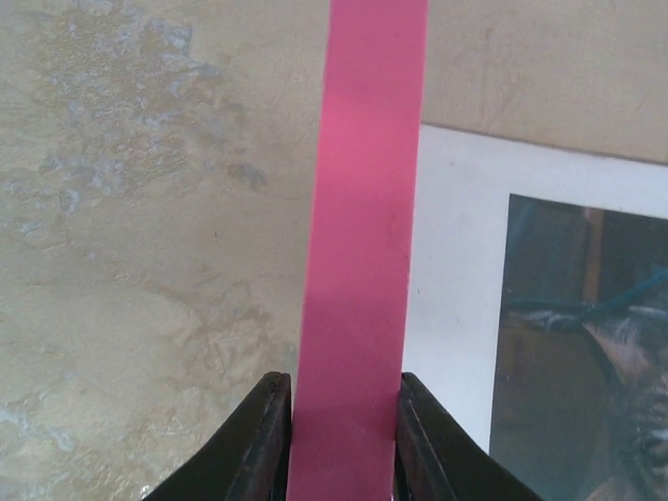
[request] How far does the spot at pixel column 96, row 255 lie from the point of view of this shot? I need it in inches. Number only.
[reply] 7.0
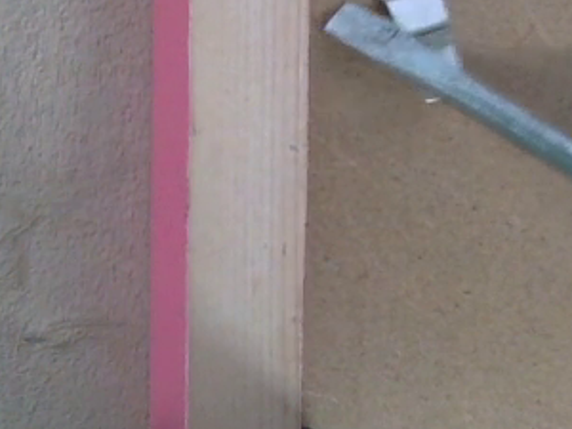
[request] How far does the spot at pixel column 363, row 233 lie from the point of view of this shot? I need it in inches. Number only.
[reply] 4.3
